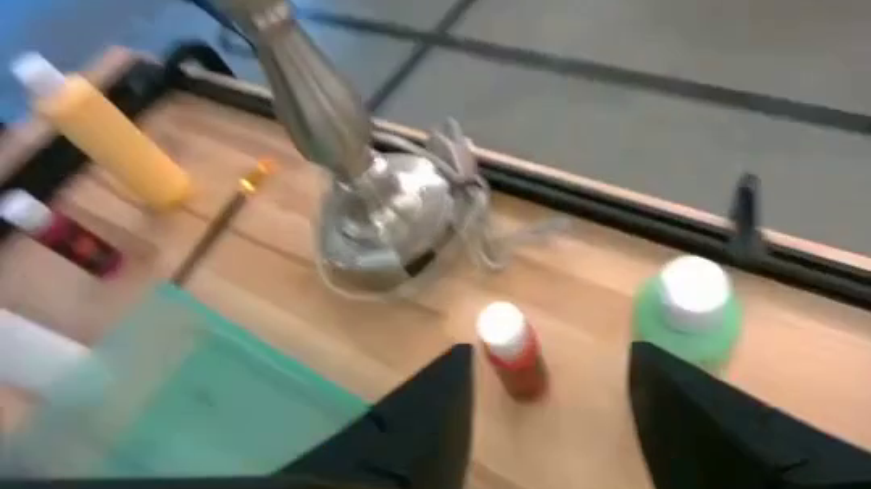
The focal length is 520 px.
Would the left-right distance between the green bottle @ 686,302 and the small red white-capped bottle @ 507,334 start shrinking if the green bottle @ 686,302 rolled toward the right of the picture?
No
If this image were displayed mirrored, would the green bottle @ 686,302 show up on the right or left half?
Left
